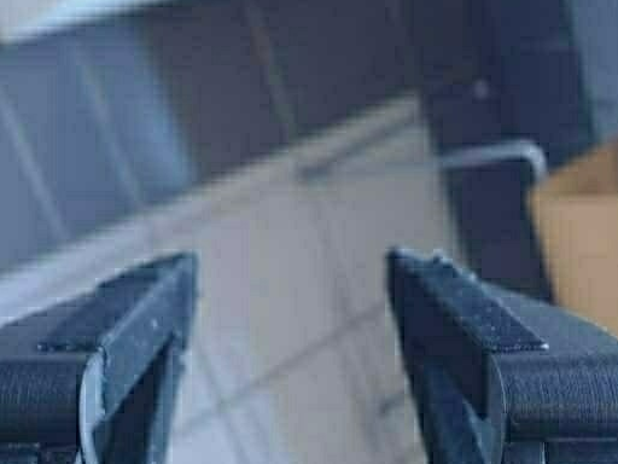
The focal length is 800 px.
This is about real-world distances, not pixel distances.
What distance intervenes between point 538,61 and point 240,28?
573 mm

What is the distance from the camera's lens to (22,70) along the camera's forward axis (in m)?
1.075

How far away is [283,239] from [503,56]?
1.892 ft

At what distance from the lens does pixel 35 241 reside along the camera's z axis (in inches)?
42.64

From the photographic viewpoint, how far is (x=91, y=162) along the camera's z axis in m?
1.122

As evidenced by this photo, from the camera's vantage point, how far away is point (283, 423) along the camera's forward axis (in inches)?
50.80

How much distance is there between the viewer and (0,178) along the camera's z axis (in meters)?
1.060

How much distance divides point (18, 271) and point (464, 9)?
2.919 feet

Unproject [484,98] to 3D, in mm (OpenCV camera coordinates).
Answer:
(324, -247, 1486)

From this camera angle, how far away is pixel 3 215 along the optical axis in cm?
106.2

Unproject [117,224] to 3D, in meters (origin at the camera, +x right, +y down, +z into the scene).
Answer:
(-0.272, -0.011, 1.142)

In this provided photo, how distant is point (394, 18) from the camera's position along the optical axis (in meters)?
1.378

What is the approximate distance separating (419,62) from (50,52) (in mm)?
632

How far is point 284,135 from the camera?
128.1cm

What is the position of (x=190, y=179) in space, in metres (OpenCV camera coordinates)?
(-0.177, -0.079, 1.200)

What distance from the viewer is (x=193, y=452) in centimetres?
120.8

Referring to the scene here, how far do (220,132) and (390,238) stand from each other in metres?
0.364

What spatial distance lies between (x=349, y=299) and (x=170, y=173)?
1.236 ft
